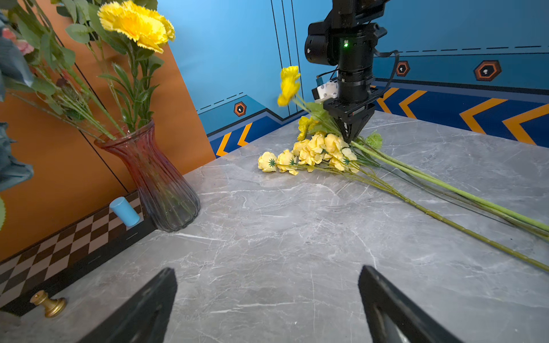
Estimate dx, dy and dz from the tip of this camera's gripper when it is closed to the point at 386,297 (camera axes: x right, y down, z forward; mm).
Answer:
(49, 0, -15)

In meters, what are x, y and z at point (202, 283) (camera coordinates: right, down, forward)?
(-0.110, 0.180, 0.319)

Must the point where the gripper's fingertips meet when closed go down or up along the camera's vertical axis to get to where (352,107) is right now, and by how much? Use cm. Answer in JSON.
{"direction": "up", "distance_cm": 15.7}

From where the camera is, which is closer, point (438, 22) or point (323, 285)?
point (323, 285)

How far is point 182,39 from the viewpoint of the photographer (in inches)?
19.74

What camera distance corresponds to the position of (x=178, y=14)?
1.574ft

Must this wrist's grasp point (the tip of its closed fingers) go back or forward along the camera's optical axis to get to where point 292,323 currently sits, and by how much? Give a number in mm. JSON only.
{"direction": "forward", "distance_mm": 155}

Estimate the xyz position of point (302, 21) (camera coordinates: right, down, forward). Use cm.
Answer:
(11.3, -45.7, 63.6)

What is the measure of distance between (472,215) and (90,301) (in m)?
0.66

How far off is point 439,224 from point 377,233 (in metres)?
0.10

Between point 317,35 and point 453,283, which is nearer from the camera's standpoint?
point 453,283

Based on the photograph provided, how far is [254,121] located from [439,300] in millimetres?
606

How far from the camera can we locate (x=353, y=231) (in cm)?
33.0

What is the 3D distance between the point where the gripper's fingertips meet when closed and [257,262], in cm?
25.2

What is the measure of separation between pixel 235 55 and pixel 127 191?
502 mm

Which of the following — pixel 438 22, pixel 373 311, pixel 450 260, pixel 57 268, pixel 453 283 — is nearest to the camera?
pixel 373 311

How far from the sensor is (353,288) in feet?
0.87

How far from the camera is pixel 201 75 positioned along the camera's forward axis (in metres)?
0.55

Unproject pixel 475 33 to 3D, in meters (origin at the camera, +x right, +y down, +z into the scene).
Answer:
(0.476, -0.291, 0.441)

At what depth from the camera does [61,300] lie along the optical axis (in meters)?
0.34

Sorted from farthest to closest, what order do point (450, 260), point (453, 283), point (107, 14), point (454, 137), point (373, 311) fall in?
point (454, 137) → point (450, 260) → point (453, 283) → point (107, 14) → point (373, 311)

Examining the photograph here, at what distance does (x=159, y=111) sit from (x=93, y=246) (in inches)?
13.12

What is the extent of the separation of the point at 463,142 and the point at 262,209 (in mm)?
481

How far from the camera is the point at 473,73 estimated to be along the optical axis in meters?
0.47

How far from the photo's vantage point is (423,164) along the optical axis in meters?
0.41

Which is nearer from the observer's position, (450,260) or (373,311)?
(373,311)

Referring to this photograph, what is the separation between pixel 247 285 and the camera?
30.0 cm
